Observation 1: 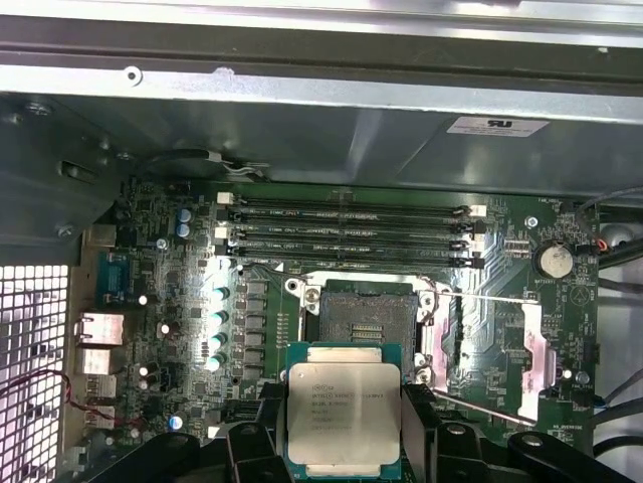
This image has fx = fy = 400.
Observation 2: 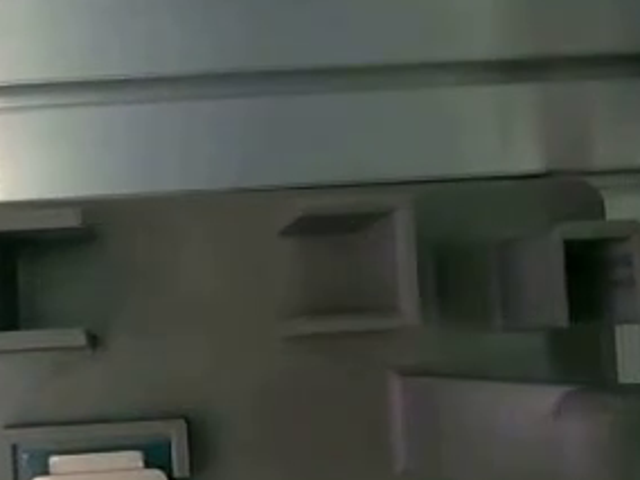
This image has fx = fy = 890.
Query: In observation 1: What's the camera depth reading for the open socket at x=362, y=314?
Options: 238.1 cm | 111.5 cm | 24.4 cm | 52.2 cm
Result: 24.4 cm
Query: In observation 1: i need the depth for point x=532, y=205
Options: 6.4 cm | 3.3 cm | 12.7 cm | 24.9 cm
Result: 24.9 cm
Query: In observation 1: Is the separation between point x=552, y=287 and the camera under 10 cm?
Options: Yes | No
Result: No
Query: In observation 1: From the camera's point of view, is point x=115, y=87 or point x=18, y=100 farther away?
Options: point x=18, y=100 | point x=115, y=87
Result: point x=18, y=100
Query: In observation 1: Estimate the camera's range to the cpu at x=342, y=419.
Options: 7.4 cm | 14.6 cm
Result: 14.6 cm
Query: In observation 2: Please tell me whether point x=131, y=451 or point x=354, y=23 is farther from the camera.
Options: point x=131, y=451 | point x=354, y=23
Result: point x=354, y=23
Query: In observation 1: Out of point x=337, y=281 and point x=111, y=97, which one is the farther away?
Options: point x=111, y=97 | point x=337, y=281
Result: point x=337, y=281
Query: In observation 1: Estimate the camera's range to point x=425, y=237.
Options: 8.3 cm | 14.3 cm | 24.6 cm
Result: 24.6 cm
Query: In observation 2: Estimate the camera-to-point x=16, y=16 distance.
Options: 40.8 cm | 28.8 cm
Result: 28.8 cm
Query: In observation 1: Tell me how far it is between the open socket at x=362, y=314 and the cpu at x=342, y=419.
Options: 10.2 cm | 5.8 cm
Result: 10.2 cm
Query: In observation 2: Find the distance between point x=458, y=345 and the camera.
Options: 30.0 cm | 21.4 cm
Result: 30.0 cm
